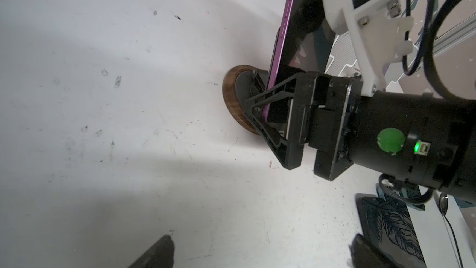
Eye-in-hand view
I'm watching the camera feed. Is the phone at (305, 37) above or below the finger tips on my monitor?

above

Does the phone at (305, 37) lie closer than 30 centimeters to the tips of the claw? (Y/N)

Y

